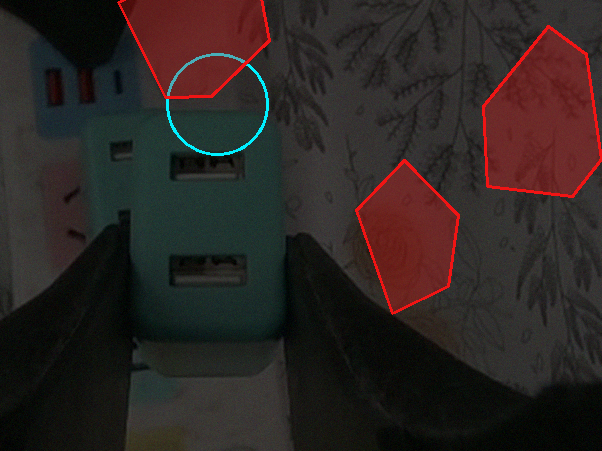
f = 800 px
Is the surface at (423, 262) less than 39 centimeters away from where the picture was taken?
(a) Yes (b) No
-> (a) Yes
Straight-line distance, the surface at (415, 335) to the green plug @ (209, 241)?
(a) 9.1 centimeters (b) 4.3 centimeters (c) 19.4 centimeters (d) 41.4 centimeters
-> (b) 4.3 centimeters
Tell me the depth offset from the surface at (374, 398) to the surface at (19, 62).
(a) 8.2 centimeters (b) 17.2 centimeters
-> (b) 17.2 centimeters
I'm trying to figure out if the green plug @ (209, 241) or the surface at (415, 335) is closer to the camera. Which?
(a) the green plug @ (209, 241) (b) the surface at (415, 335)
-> (b) the surface at (415, 335)
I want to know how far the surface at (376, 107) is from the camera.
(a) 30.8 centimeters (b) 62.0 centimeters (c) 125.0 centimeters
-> (a) 30.8 centimeters
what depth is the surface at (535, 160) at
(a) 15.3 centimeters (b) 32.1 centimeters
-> (b) 32.1 centimeters
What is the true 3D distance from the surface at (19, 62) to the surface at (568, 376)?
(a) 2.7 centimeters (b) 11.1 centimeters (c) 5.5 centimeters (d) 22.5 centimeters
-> (d) 22.5 centimeters
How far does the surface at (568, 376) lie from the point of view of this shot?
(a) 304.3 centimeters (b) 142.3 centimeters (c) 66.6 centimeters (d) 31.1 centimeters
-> (d) 31.1 centimeters
